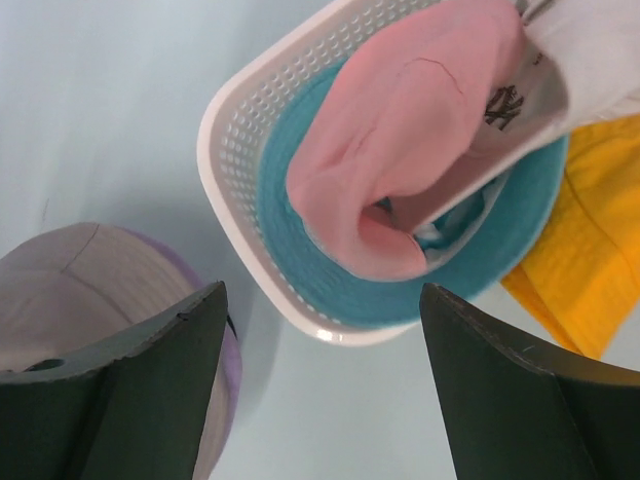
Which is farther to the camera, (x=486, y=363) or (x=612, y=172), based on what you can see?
(x=612, y=172)

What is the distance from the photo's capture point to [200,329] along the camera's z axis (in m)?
0.120

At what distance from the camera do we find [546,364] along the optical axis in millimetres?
75

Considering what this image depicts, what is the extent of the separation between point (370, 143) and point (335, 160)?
58 mm

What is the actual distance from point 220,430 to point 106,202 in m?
0.275

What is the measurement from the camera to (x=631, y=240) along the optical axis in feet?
0.742

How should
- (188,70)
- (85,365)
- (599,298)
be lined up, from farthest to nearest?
(188,70) → (599,298) → (85,365)

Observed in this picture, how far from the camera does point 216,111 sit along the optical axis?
0.326 metres

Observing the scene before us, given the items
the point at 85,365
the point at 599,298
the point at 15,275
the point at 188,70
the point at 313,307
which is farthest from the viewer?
the point at 188,70

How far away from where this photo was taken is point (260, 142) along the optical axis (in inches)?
14.59

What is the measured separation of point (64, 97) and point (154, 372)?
1.545 ft

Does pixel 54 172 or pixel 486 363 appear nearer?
pixel 486 363

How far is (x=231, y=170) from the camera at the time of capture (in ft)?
1.137

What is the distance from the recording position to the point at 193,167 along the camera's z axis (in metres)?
0.420

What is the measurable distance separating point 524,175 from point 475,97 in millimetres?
103

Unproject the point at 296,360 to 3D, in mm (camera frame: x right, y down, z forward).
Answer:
(-23, 120, 399)

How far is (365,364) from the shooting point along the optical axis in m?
0.389

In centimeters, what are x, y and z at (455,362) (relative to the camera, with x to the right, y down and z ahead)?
(3.8, 3.4, 11.0)

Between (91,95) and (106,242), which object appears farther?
(91,95)

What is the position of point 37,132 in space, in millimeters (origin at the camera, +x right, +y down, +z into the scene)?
(-314, -120, 449)

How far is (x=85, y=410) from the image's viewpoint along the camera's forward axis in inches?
2.52

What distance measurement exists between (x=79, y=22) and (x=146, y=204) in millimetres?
217

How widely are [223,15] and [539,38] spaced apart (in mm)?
322
